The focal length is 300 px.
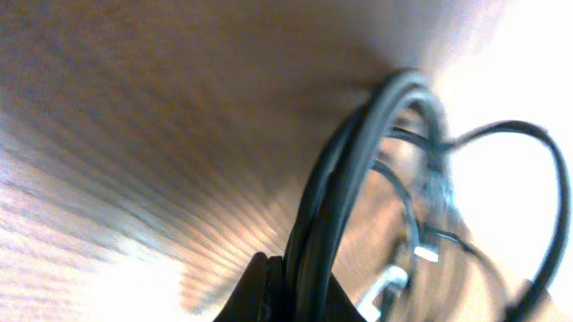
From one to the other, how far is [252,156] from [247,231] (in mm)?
41

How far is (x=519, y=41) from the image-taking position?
0.14 m

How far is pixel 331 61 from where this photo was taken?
80 mm

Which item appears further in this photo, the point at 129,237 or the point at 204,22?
the point at 129,237

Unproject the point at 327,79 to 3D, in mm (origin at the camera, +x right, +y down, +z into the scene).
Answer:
(12, -23, 84)

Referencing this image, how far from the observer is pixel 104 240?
78 mm

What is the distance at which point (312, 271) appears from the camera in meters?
0.07

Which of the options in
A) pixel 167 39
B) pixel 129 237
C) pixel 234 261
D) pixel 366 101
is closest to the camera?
pixel 167 39

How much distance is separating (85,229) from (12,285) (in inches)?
0.86

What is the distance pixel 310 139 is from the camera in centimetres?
9.9

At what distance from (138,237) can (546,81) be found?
27.3 cm

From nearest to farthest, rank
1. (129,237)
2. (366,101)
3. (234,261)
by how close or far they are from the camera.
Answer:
(129,237)
(366,101)
(234,261)

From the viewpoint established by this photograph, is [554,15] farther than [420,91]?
Yes

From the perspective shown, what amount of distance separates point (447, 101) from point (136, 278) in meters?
0.15

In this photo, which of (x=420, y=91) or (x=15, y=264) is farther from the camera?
(x=420, y=91)

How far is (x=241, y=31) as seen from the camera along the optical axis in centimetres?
6.0

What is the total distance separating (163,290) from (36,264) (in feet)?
0.16

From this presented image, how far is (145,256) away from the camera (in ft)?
0.30

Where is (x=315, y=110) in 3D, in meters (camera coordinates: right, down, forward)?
(0.009, -0.015, 0.090)

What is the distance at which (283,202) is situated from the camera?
0.12 meters

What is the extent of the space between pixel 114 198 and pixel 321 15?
0.07 m

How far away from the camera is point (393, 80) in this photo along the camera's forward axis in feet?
0.33

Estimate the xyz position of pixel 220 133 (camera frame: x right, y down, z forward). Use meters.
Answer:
(-0.017, -0.007, 0.076)
